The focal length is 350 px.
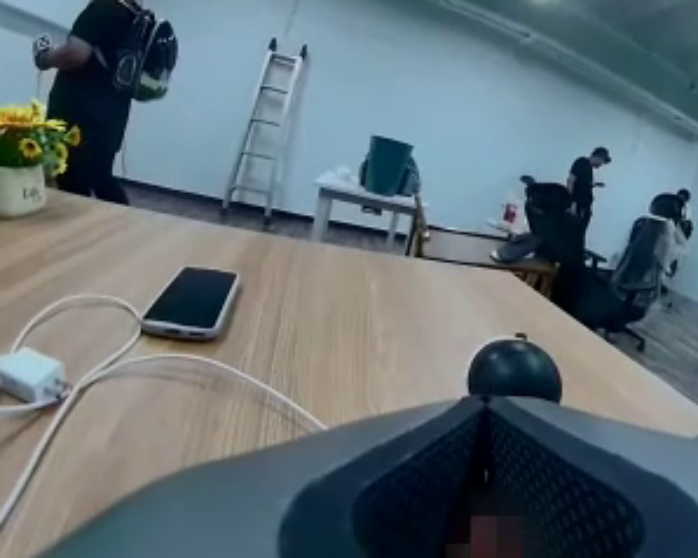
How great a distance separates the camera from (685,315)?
117.71 inches

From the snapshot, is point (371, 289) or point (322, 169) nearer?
point (371, 289)

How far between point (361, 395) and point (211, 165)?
4.145 m

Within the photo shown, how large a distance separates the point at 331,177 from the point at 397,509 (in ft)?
7.116

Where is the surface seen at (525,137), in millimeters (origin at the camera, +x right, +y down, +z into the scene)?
(2137, -1794, 3807)

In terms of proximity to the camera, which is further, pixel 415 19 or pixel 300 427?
pixel 415 19

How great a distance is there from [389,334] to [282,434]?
8.03 inches

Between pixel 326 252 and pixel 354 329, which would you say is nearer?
pixel 354 329

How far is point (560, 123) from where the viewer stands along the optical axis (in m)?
3.739

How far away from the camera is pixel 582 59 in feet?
9.884

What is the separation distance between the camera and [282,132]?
3.766 metres

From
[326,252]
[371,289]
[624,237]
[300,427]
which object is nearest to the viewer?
[300,427]

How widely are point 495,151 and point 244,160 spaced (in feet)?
9.643

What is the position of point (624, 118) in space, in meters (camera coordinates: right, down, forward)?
(3.826, -2.318, 3.673)

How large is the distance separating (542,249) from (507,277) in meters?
0.989

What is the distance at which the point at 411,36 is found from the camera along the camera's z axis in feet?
11.524

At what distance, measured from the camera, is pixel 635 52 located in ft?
10.127

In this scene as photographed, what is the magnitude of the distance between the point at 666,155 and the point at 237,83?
20.401 feet

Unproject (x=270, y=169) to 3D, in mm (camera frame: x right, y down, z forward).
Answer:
(-901, -1168, 3962)

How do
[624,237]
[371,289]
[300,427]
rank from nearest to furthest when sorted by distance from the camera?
[300,427] → [371,289] → [624,237]

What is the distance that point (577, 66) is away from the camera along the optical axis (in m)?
3.372

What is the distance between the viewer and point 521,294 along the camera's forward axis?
0.661 meters

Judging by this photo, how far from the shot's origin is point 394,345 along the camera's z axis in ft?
1.363
